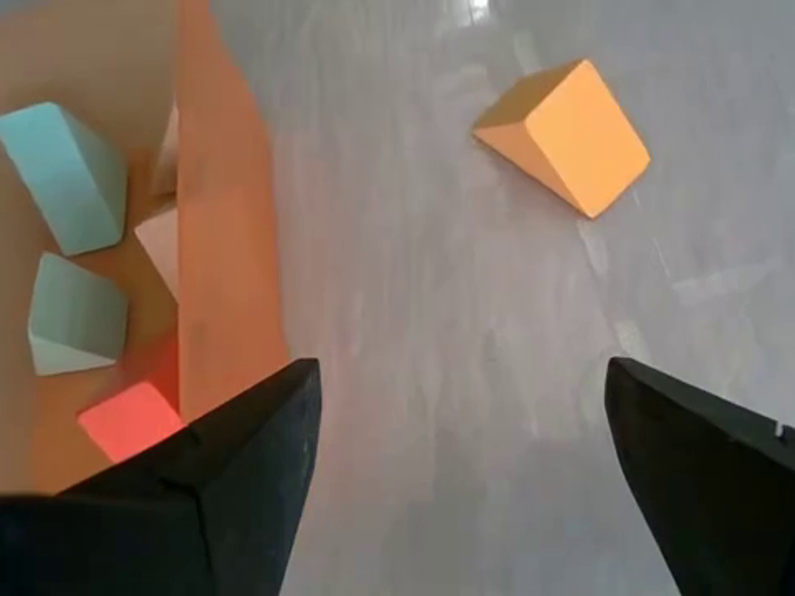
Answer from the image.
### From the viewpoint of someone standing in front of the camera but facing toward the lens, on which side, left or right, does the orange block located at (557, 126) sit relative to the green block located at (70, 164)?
Left

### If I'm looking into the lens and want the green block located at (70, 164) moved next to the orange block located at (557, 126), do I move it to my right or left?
Left

